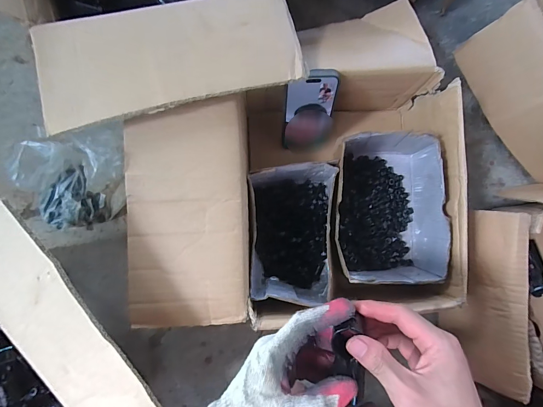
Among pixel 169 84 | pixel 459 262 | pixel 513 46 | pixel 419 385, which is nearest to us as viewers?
pixel 419 385

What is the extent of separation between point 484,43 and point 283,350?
0.56m

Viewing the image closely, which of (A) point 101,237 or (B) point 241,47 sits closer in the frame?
(B) point 241,47

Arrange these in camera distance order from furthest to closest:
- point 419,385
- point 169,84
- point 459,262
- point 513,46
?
point 513,46 → point 459,262 → point 169,84 → point 419,385

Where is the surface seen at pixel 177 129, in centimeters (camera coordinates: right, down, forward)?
(-10.9, -8.6, 37.9)

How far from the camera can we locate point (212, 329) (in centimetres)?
52.5

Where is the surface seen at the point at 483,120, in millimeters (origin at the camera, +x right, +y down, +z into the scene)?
(389, -152, 542)

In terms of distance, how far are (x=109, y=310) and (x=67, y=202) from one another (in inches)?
6.93

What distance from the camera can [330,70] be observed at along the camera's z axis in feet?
1.28

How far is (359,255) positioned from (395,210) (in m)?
0.10

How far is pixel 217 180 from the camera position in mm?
386

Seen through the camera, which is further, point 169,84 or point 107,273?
point 107,273

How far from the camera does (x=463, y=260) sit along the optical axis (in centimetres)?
40.1

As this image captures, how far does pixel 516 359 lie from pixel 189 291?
0.45 m

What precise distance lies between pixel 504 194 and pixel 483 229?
0.499 feet

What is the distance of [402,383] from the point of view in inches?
9.27

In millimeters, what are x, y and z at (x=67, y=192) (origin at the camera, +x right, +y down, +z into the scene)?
(-292, -16, 481)

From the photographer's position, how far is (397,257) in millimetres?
506

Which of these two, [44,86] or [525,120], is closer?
[44,86]

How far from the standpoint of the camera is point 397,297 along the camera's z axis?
1.482 feet

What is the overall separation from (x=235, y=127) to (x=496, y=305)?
1.450 ft

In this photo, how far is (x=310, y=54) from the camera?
41.3 cm

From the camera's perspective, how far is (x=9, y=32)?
0.53m
